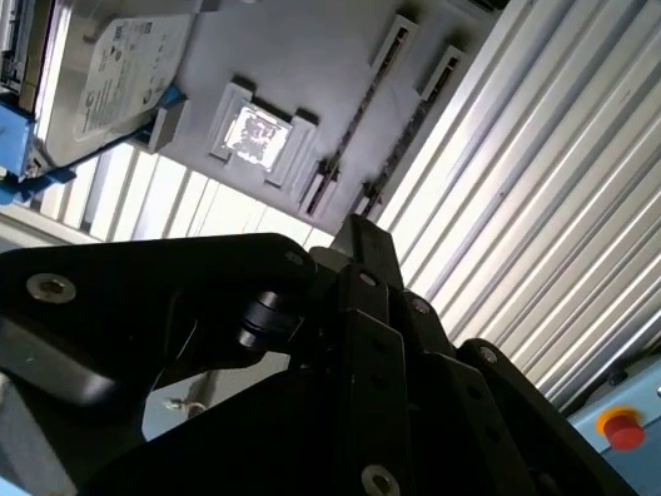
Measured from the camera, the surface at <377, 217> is 37.9 cm away.
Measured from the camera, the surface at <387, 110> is 33.8 cm away.
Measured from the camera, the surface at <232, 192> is 38.0 cm away.
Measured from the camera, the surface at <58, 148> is 22.7 cm away.
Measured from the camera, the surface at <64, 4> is 18.7 cm away.
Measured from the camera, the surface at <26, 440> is 7.1 cm away.
